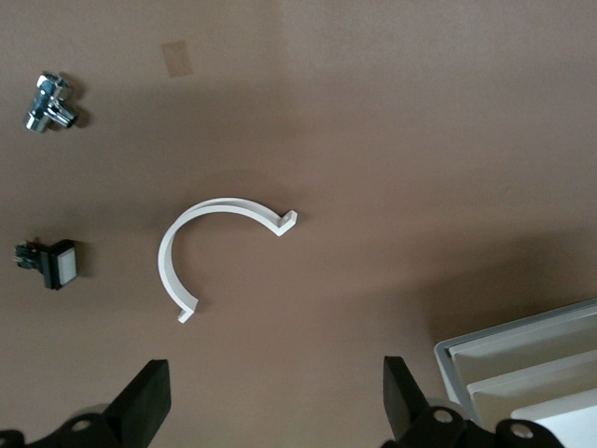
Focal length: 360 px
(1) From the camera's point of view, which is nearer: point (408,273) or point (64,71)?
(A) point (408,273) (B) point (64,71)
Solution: (B) point (64,71)
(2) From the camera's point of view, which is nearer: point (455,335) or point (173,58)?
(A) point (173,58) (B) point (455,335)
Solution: (A) point (173,58)
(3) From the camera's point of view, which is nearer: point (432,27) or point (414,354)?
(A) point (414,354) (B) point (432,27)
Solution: (B) point (432,27)
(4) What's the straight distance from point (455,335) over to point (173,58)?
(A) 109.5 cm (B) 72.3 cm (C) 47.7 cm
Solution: (C) 47.7 cm
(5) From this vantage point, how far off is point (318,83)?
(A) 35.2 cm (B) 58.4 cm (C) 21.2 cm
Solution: (A) 35.2 cm
